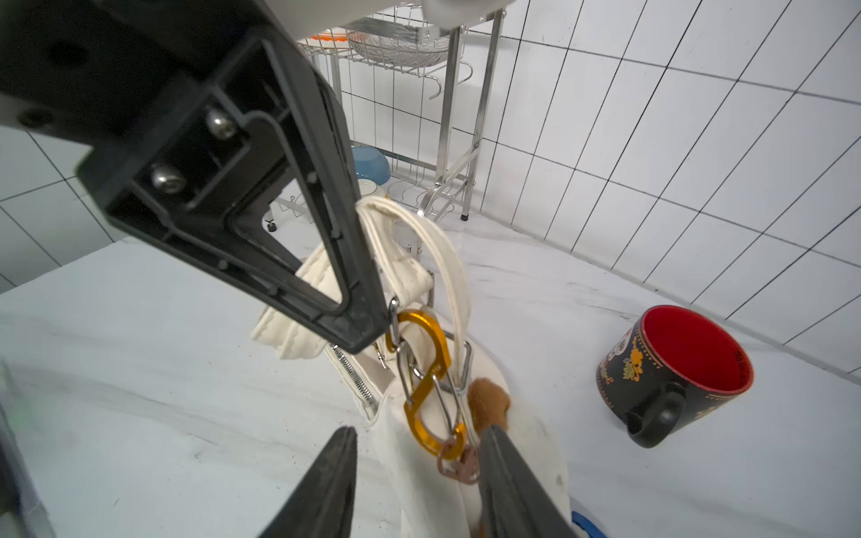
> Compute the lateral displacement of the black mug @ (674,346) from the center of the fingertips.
right by 309 millimetres
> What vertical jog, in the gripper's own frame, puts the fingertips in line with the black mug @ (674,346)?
down by 153 millimetres
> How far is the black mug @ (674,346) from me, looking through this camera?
365 millimetres
